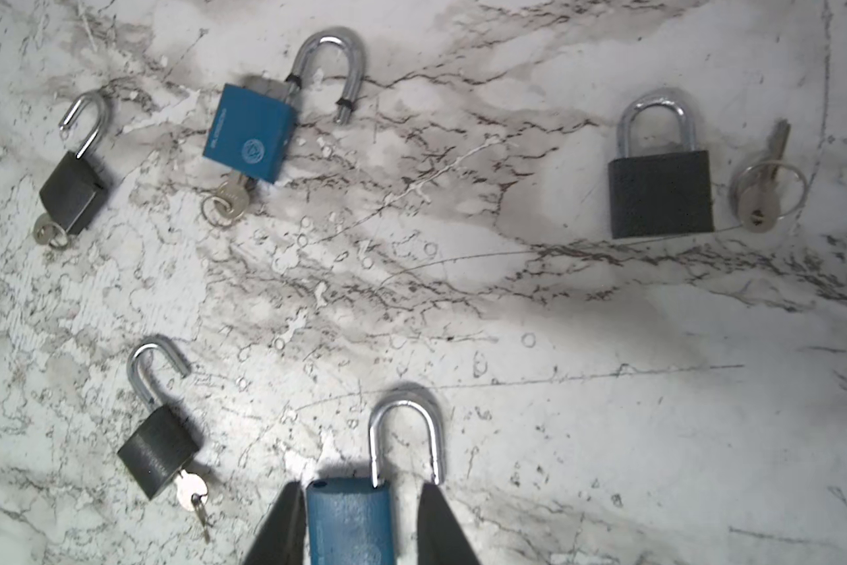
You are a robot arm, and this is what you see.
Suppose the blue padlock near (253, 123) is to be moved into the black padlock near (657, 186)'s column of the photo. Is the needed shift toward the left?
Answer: No
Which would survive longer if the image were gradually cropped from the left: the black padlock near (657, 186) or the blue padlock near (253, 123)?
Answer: The black padlock
